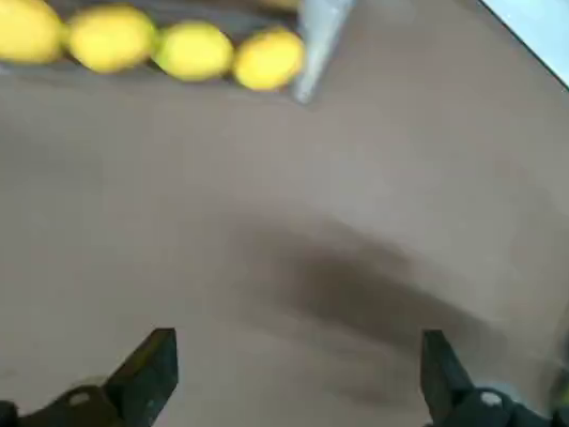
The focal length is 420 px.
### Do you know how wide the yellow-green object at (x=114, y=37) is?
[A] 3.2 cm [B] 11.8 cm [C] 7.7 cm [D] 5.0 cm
C

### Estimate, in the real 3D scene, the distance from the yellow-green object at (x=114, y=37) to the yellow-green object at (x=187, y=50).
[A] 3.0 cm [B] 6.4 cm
B

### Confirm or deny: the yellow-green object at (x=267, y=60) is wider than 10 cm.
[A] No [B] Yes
A

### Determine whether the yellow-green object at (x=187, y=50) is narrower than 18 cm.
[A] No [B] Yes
B

